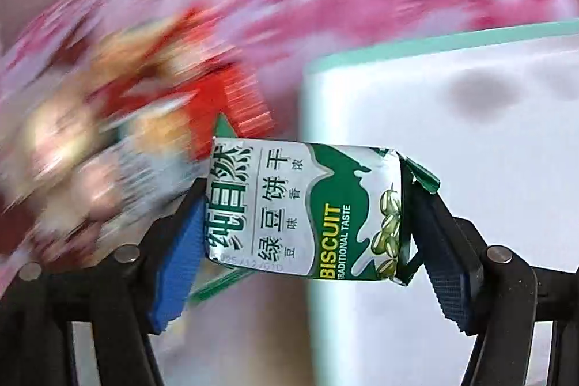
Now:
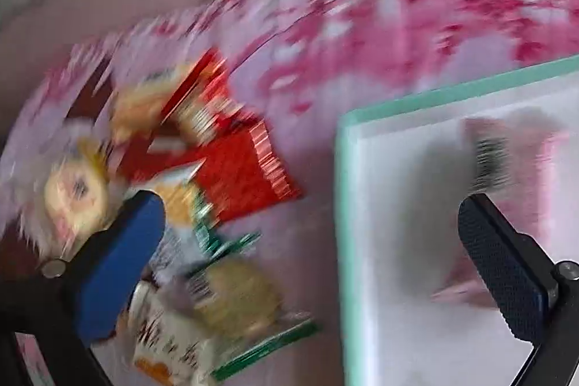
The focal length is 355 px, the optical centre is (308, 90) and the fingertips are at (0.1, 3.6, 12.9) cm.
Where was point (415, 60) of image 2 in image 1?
[382, 24]
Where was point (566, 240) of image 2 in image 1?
[514, 181]
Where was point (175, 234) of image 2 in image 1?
[150, 166]
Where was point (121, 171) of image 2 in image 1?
[99, 111]
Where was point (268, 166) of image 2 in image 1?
[244, 103]
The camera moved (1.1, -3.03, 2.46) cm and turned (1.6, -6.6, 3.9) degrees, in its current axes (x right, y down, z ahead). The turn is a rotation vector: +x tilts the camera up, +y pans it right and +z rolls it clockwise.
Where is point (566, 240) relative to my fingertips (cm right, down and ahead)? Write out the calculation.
Same point in image 1: (514, 181)
Lens distortion: too large to triangulate
Depth ≈ 14.0 cm
Right of the camera ≈ 13.8 cm
Down from the camera ≈ 8.0 cm
Offset = (right, down, depth) - fingertips = (13.8, 8.0, 14.0) - (0.1, 3.6, 12.9) = (13.7, 4.4, 1.1) cm
Would the fingertips close on that exact spot? no
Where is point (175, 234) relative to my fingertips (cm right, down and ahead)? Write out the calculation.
Same point in image 1: (150, 166)
Lens distortion: too large to triangulate
Depth ≈ 19.6 cm
Right of the camera ≈ -8.3 cm
Down from the camera ≈ 8.9 cm
Offset = (right, down, depth) - fingertips = (-8.3, 8.9, 19.6) - (0.1, 3.6, 12.9) = (-8.4, 5.3, 6.7) cm
Would the fingertips close on that exact spot? no
